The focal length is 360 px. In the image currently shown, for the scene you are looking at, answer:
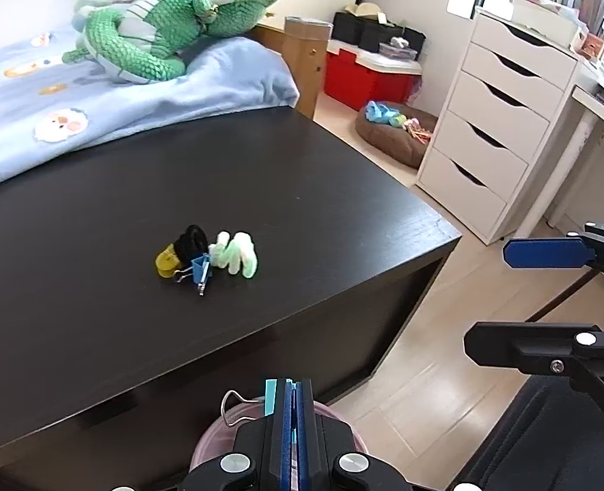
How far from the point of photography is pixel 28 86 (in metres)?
0.629

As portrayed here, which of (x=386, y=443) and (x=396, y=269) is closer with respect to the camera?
(x=396, y=269)

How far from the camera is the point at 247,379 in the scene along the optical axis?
366mm

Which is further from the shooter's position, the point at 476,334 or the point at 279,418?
the point at 476,334

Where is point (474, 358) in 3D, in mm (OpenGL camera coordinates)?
(67, -41, -124)

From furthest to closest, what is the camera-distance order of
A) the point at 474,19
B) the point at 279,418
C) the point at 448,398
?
the point at 474,19, the point at 448,398, the point at 279,418

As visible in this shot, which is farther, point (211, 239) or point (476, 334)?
point (211, 239)

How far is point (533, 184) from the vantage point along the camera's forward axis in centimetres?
93.7

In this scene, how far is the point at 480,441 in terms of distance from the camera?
59.5 centimetres

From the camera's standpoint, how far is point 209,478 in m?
0.065

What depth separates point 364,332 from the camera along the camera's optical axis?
0.486m

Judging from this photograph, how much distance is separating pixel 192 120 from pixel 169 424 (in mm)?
442

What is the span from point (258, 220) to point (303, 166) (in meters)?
0.133

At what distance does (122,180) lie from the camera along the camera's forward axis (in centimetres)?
39.6

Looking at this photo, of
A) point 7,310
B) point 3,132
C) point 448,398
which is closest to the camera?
point 7,310

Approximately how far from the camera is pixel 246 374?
0.356m

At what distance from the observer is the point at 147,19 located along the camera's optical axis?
498 millimetres

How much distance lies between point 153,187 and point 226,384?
0.236 m

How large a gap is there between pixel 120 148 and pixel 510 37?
0.996 meters

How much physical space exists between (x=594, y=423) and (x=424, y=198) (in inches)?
44.10

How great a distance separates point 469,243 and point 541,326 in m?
1.068

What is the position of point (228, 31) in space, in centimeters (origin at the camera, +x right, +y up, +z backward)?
(-14.1, 43.6, -62.7)

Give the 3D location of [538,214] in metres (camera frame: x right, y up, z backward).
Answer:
(0.719, 0.123, -0.939)
